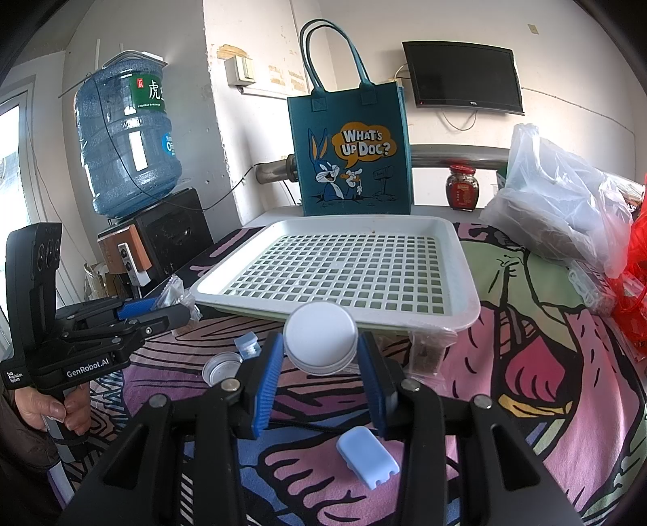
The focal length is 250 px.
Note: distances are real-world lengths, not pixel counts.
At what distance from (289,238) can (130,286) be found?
0.476m

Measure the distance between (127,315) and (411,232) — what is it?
39.1 centimetres

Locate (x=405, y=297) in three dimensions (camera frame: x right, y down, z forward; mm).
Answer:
(88, 25, 245)

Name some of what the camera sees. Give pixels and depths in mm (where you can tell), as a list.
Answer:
- wrapper [172, 292]: 195 mm
- tray [461, 259]: 246 mm
- loose lid [221, 366]: 211 mm
- water bottle [125, 138]
- white lid [320, 337]: 121 mm

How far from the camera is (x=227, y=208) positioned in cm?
62.2

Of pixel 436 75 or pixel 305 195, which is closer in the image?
pixel 305 195

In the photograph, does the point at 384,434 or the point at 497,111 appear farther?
the point at 497,111

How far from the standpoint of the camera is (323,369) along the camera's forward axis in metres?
0.117

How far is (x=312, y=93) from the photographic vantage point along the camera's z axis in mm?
443

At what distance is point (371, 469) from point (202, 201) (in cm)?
71.5

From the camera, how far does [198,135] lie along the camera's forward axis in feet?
1.736

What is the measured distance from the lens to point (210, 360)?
0.208 meters

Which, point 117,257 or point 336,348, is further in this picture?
point 117,257

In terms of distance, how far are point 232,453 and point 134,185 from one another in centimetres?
56.3

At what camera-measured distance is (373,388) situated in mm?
82

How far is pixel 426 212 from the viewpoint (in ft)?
1.654

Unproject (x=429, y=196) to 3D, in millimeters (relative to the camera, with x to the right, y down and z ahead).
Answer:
(715, -507, 1466)

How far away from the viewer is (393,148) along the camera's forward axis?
452mm
